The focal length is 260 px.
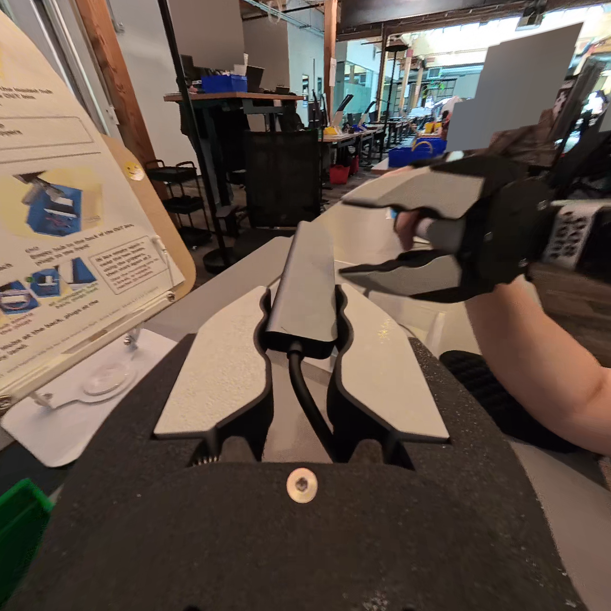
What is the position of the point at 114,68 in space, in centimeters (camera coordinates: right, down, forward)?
(-154.9, -193.8, 210.0)

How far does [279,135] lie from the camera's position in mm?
1500

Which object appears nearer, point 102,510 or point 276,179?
point 102,510

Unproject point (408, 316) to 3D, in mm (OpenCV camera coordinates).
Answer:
(214, 22, 524)

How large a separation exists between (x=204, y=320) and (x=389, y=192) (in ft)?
1.592

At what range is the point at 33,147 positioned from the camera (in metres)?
0.274

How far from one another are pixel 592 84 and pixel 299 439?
2.017 metres

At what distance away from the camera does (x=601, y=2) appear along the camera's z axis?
3.926 meters

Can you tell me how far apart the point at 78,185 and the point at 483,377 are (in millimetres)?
606

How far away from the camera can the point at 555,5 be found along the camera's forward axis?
4.112 metres

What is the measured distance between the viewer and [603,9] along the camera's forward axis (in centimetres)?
397.1

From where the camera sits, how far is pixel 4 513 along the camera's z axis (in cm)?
21.2

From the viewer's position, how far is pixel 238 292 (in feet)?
2.084

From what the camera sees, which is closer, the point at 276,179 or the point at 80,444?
the point at 80,444

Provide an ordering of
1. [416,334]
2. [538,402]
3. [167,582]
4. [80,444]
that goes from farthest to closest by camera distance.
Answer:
[416,334], [80,444], [538,402], [167,582]

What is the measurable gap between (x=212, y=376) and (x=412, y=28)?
7.455 meters

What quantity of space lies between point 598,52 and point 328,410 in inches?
292.72

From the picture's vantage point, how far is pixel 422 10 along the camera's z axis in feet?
14.500

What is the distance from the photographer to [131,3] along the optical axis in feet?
11.893

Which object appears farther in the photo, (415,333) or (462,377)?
(415,333)

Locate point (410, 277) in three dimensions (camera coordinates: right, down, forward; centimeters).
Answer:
(7.7, -2.1, 18.5)

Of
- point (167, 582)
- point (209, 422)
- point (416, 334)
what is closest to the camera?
point (167, 582)

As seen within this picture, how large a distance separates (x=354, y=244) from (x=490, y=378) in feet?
2.078
